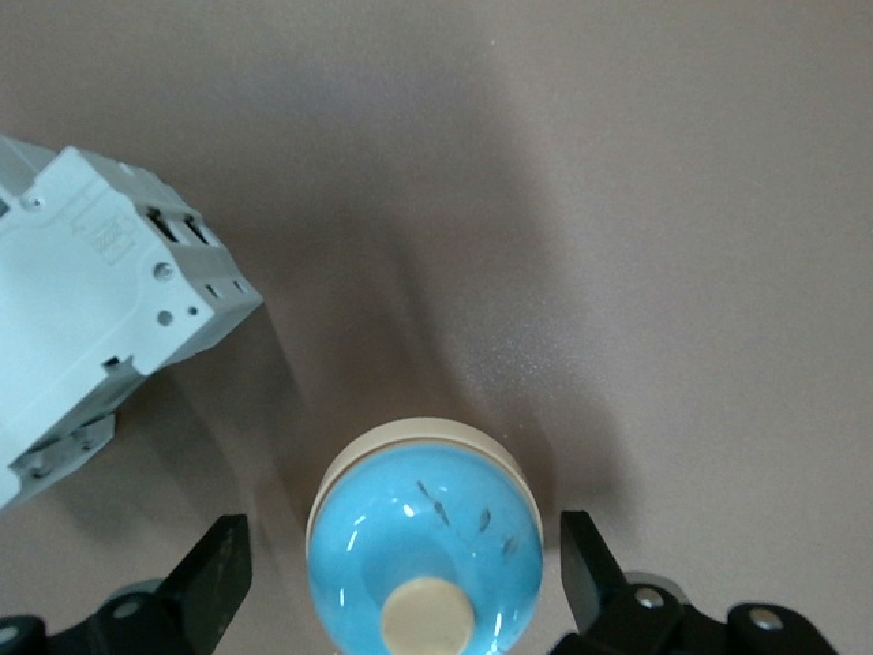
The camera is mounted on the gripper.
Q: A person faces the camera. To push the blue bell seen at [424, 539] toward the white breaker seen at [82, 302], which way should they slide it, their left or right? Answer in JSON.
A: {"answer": "right"}
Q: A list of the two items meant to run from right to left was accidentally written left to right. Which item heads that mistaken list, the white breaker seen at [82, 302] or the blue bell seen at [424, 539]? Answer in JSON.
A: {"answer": "the white breaker"}
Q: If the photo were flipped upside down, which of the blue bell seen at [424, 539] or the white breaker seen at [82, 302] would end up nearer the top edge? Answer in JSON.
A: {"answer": "the blue bell"}
